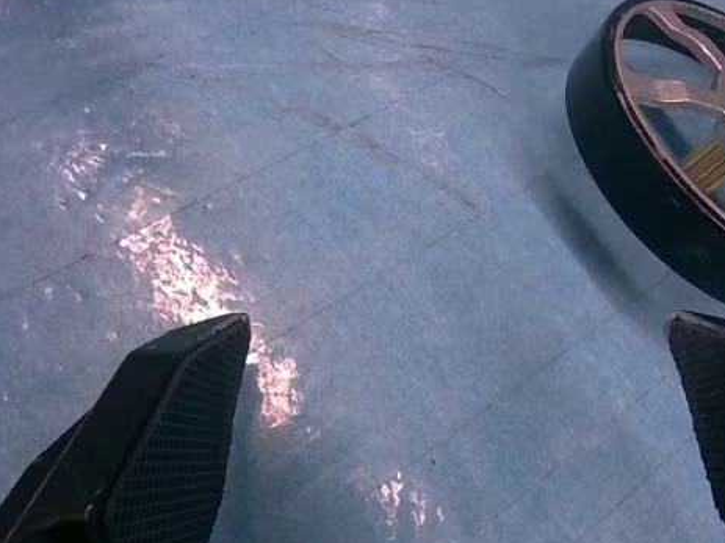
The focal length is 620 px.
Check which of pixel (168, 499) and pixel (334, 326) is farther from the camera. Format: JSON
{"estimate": "pixel (334, 326)"}
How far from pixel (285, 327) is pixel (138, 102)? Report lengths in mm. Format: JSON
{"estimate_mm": 63}
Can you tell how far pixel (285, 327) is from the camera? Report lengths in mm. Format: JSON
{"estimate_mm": 132}
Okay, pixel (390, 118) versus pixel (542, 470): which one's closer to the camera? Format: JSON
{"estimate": "pixel (542, 470)"}
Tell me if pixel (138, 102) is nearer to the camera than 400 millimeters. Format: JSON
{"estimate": true}
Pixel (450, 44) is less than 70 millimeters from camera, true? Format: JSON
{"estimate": false}
